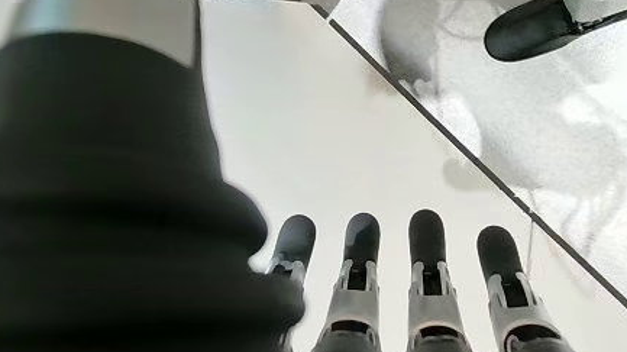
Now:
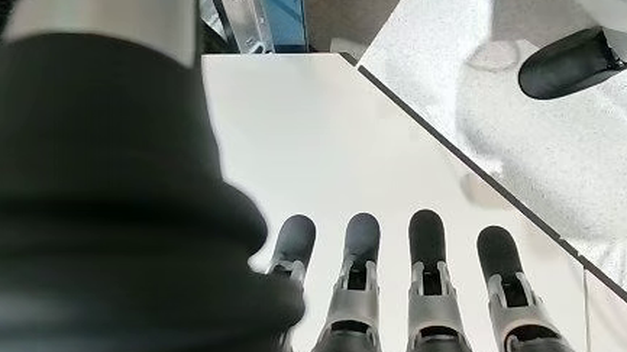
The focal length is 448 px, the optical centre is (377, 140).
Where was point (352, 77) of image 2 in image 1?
[324, 31]
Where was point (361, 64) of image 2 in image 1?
[332, 17]
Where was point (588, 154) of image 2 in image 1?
[545, 116]
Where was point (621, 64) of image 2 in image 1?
[580, 29]
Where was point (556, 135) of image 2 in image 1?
[517, 97]
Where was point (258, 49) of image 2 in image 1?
out of view
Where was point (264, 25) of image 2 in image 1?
out of view
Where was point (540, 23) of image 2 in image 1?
out of view
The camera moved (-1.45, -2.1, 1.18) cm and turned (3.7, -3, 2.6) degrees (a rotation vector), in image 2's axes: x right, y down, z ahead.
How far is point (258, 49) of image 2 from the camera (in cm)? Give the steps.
Match in image 1: out of view, so can't triangulate
Estimated depth ≈ 47.9 cm
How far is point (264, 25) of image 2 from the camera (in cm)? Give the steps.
Match in image 1: out of view, so can't triangulate
Estimated depth ≈ 45.6 cm
